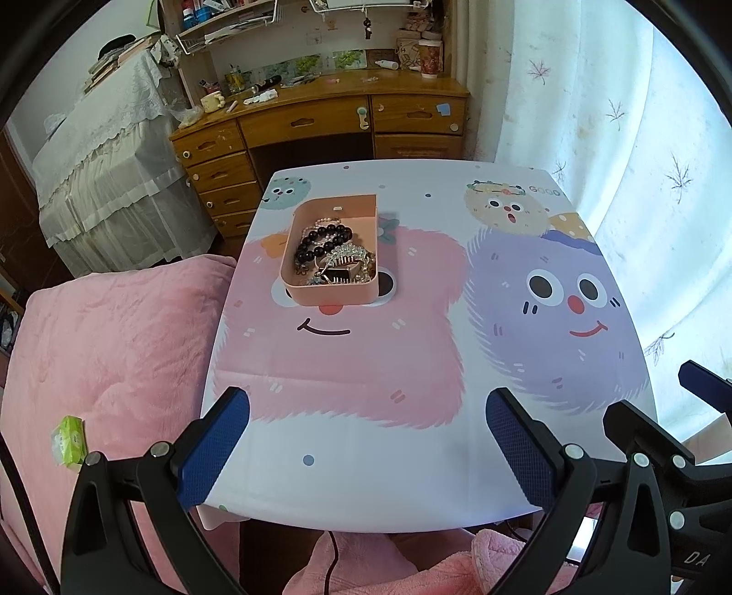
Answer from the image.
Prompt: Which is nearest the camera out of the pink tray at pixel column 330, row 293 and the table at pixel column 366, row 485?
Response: the table

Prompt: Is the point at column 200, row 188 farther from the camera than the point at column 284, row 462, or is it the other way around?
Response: the point at column 200, row 188

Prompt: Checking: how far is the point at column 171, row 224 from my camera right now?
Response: about 107.6 centimeters

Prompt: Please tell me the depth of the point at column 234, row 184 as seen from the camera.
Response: about 106.1 centimeters

